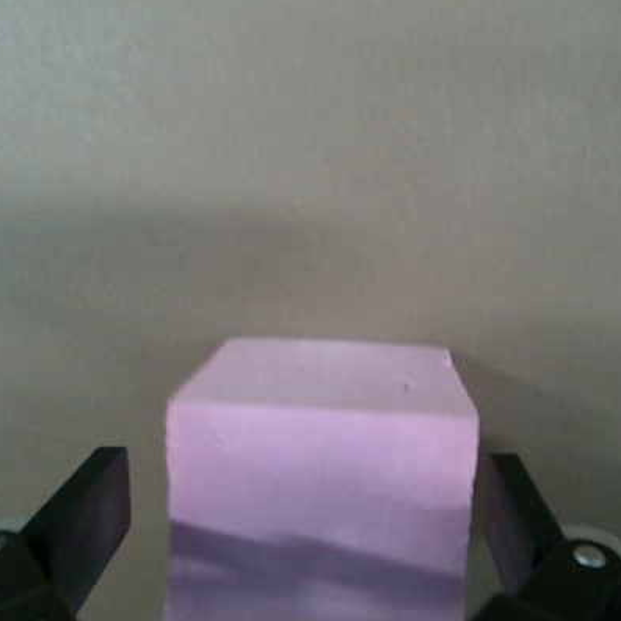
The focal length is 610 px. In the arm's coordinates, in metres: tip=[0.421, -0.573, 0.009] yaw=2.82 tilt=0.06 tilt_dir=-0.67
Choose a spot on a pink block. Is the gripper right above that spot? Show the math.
Pink block: pixel (322, 457)
Going straight down, the gripper lands at: (308, 482)
Error right in the picture ≈ 0.008 m
Error up in the picture ≈ 0.023 m
Picture right, in the arm's axes = (cos(yaw), sin(yaw)) = (cos(2.82), sin(2.82)) = (-0.949, 0.316)
Picture up, in the arm's axes = (-sin(yaw), cos(yaw)) = (-0.316, -0.949)
Move = error right × picture right + error up × picture up = 0.008 × (-0.949, 0.316) + 0.023 × (-0.316, -0.949) = (-0.015, -0.019) m
Target = tip + move = (0.421, -0.573) + (-0.015, -0.019) = (0.406, -0.592) m
Distance to move = √((-0.015)² + (-0.019)²) = 0.024 m
Lined up (within 0.02 m)? 0.024 ≥ 0.02, so no
